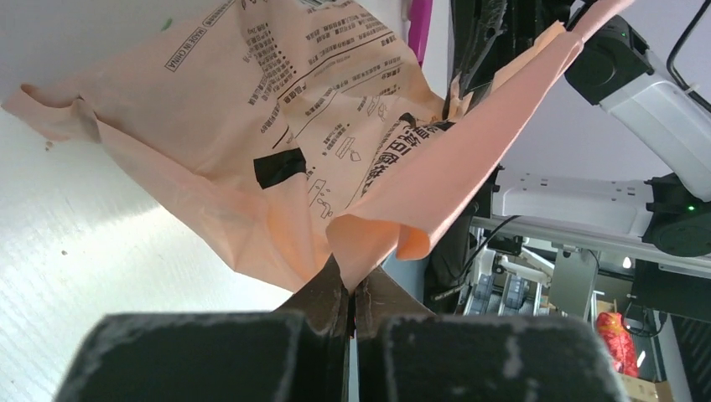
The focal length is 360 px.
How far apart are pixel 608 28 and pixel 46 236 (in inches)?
18.08

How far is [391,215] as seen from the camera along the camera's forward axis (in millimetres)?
97

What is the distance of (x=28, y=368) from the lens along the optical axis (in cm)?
17.7

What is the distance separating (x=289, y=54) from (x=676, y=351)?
4944 mm

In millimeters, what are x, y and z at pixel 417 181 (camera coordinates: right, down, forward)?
(17, -6, 105)

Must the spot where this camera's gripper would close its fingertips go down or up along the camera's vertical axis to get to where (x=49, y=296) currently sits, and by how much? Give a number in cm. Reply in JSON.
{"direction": "down", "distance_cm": 2.9}

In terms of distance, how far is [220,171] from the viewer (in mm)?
206

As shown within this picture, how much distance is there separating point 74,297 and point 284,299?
197 millimetres

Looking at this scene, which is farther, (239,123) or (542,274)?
(542,274)

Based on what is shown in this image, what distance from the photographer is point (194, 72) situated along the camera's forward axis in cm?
21.4

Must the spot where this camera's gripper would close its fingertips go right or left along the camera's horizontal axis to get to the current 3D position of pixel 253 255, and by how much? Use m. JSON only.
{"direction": "left", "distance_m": 0.052}

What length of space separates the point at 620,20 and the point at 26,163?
482 mm

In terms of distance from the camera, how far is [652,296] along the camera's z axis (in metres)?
0.877

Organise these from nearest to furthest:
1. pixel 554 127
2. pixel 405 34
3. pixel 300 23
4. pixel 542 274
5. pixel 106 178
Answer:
1. pixel 106 178
2. pixel 300 23
3. pixel 405 34
4. pixel 554 127
5. pixel 542 274

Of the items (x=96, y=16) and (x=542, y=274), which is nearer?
(x=96, y=16)

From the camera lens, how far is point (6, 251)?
16.2cm

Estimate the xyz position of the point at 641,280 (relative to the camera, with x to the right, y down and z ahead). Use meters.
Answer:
(0.720, 0.196, 0.903)

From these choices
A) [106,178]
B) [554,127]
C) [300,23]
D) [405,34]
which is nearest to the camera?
[106,178]

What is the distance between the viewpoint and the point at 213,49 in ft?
0.726

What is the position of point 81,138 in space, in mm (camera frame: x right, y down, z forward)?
(-140, -33, 181)

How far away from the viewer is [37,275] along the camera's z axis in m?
0.174

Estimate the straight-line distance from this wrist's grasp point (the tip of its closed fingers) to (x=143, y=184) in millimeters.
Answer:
120

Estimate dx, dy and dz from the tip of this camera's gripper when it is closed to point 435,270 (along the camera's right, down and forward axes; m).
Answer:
(0.181, 0.139, 0.677)

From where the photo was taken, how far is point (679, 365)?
3.533 metres

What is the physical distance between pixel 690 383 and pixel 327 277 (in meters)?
4.988

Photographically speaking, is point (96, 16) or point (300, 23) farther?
point (300, 23)

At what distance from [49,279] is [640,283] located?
1.144m
